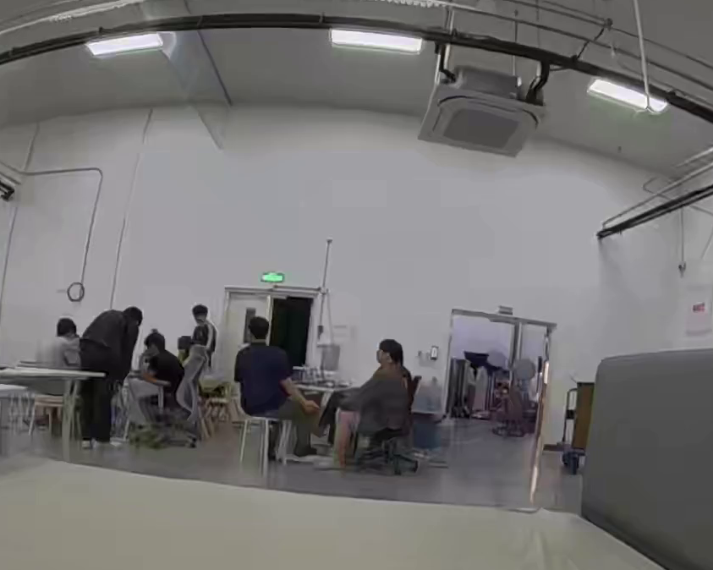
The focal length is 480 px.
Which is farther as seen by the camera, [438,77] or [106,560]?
[438,77]

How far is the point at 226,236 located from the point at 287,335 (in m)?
1.883

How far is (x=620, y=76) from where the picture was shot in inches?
147.47

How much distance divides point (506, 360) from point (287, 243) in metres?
3.864

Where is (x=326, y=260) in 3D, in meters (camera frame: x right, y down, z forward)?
(-0.467, -0.379, 7.471)

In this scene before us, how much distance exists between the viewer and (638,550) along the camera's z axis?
0.887 meters

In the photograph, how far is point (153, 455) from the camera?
4.085 meters

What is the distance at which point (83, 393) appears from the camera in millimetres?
3940

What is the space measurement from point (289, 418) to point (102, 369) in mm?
1809

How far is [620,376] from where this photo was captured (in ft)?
3.960

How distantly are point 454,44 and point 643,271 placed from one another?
5712 mm

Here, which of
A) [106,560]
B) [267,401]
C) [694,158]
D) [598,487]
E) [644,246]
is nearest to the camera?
[106,560]

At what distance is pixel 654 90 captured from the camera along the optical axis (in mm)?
3658

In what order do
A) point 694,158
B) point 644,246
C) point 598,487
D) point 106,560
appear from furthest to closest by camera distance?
1. point 644,246
2. point 694,158
3. point 598,487
4. point 106,560

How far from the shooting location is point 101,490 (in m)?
1.140

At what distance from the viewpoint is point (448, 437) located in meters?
6.106

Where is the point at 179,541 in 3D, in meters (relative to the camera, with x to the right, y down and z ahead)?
(-0.374, 0.490, 0.834)

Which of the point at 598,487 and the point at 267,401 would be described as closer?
the point at 598,487

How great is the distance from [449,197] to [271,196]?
2.793m

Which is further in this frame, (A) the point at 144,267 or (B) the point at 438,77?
(A) the point at 144,267

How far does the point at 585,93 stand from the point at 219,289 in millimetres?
6173

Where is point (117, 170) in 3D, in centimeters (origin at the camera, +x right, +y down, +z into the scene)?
(-409.6, -218.6, 779.7)

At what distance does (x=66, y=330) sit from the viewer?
470.1cm
